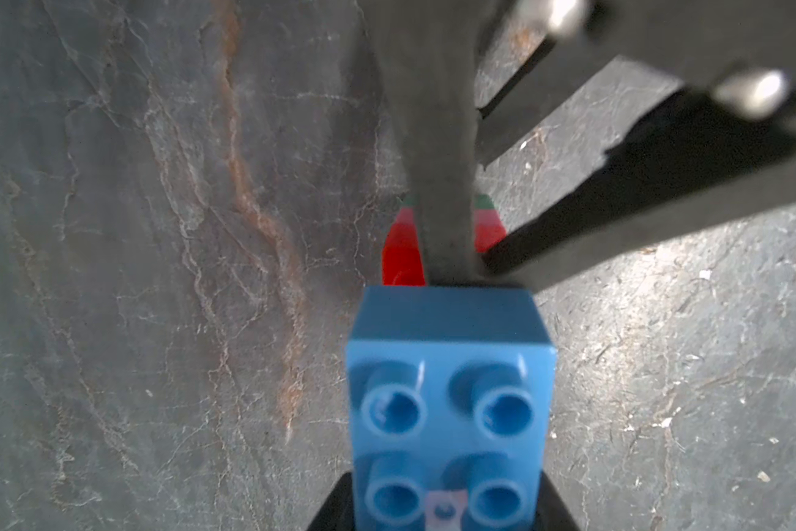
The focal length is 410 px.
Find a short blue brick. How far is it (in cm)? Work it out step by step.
Location: (448, 355)
Edges: (353, 465), (541, 465)
Apparent size = 541 - 353 = 188 px
Real size: about 3.1 cm
Distance from the camera = focal length * real size / apparent size = 410 * 3.1 / 188 = 6.8 cm
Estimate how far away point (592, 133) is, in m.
0.142
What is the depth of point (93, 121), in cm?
14.9
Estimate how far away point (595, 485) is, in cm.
19.2
